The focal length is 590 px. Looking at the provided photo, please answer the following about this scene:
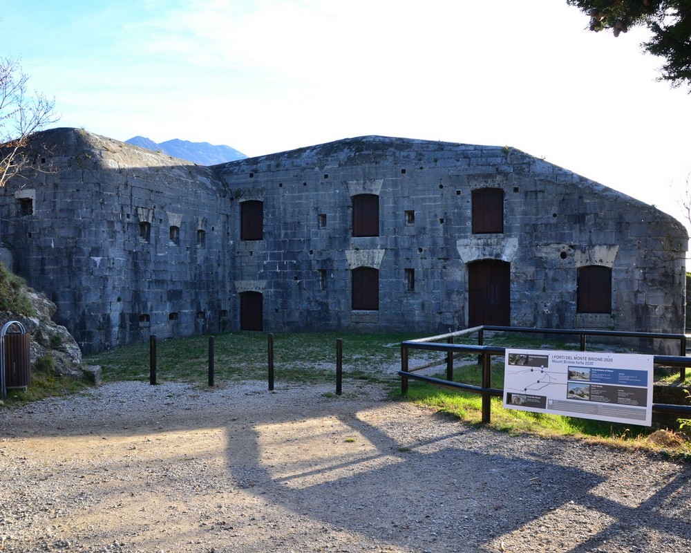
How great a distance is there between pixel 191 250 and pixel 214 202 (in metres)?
1.89

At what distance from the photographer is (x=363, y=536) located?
3.81 metres

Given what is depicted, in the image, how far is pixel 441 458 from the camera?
5.39 meters

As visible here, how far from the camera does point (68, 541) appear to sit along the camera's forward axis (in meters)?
3.74

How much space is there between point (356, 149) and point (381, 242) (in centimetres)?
296

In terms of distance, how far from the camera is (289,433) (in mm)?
6449

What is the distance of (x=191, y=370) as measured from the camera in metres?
11.1

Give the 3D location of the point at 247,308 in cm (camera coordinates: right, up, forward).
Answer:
(-322, -106, 1956)

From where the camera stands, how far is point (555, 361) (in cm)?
559

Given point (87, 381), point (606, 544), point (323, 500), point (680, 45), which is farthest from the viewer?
point (87, 381)

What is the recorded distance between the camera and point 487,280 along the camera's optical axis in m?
17.0

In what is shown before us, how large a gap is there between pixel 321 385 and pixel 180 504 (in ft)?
17.1

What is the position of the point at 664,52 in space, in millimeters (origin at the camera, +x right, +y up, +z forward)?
(3975, 2795, 7410)

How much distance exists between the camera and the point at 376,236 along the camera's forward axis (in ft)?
59.3

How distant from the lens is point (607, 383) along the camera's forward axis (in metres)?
5.24

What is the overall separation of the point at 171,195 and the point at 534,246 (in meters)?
10.2

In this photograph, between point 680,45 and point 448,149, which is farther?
point 448,149

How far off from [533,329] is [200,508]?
6607 millimetres

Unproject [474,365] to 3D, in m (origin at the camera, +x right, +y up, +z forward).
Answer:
(2.49, -1.72, 11.51)

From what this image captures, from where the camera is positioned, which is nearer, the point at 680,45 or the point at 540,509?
the point at 540,509

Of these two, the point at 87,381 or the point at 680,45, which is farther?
the point at 87,381

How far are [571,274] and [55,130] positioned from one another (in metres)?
13.7

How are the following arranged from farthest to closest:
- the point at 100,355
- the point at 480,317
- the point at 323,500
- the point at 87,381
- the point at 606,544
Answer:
the point at 480,317
the point at 100,355
the point at 87,381
the point at 323,500
the point at 606,544
